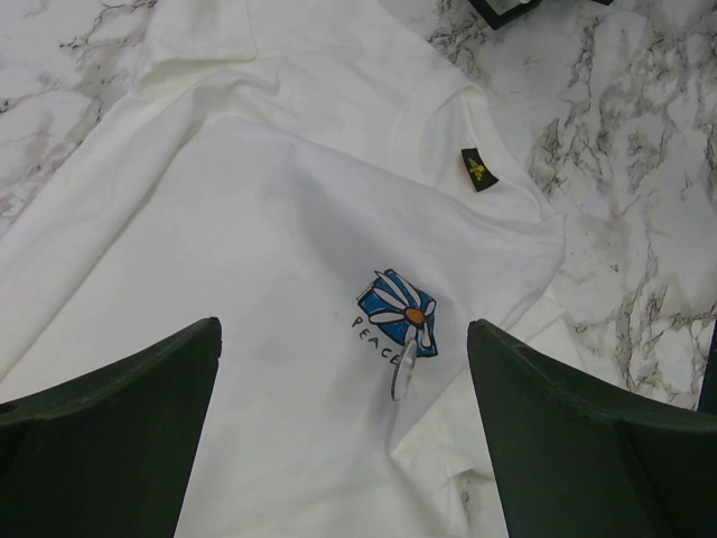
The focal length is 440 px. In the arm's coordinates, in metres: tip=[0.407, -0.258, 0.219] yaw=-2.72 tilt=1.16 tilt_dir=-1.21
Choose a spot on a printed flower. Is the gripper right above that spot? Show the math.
Printed flower: pixel (397, 307)
Going straight down, the gripper lands at: (317, 369)
Error right in the picture: about 0.057 m
Error up in the picture: about 0.044 m
Picture right, in the arm's axes = (cos(yaw), sin(yaw)) = (cos(-2.72), sin(-2.72)) = (-0.912, -0.409)
Picture up, in the arm's axes = (-sin(yaw), cos(yaw)) = (0.409, -0.912)
Move = error right * picture right + error up * picture up = 0.057 * (-0.912, -0.409) + 0.044 * (0.409, -0.912) = (-0.034, -0.063) m
New position = tip + move = (0.407, -0.258) + (-0.034, -0.063) = (0.373, -0.321) m
Length of the move = sqrt((-0.034)^2 + (-0.063)^2) = 0.072 m
Lined up (within 0.02 m)? 0.072 >= 0.02, so no
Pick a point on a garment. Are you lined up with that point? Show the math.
Garment: pixel (272, 179)
Going straight down, the gripper lands at: (317, 369)
Error right in the picture: about -0.041 m
Error up in the picture: about 0.146 m
Picture right, in the arm's axes = (cos(yaw), sin(yaw)) = (cos(-2.72), sin(-2.72)) = (-0.912, -0.409)
Picture up, in the arm's axes = (-sin(yaw), cos(yaw)) = (0.409, -0.912)
Move = error right * picture right + error up * picture up = -0.041 * (-0.912, -0.409) + 0.146 * (0.409, -0.912) = (0.097, -0.116) m
New position = tip + move = (0.407, -0.258) + (0.097, -0.116) = (0.504, -0.374) m
Length of the move = sqrt(0.097^2 + (-0.116)^2) = 0.151 m
Lined up (within 0.02 m)? 0.151 >= 0.02, so no
